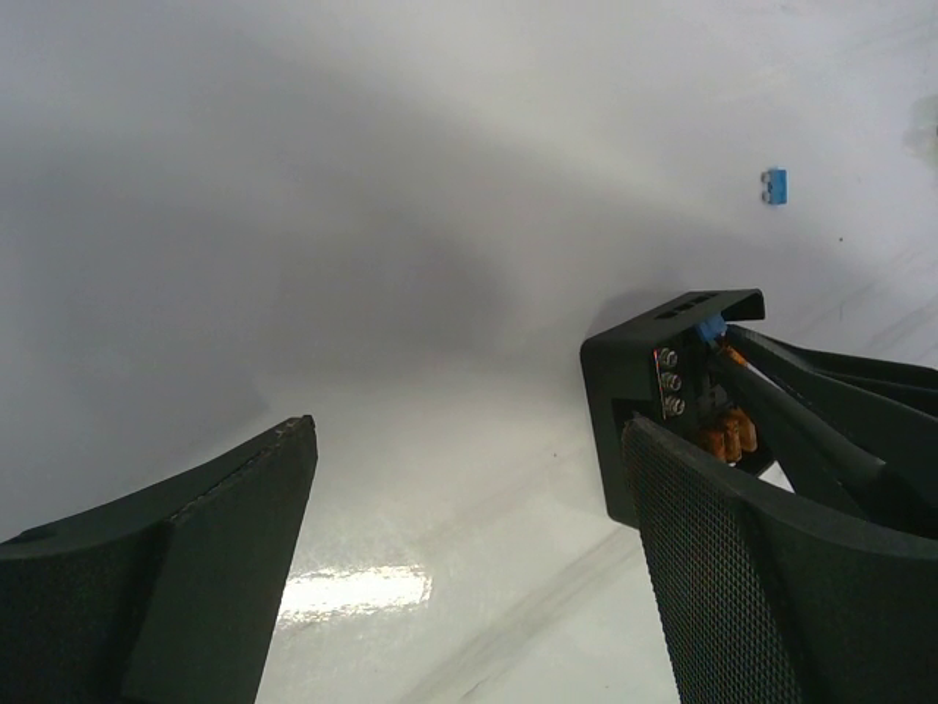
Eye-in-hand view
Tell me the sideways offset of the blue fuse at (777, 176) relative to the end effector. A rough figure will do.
Right by 7 inches.
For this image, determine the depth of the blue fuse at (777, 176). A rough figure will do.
Around 12 inches.
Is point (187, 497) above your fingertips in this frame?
No.
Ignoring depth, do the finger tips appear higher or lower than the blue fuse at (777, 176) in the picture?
Lower.
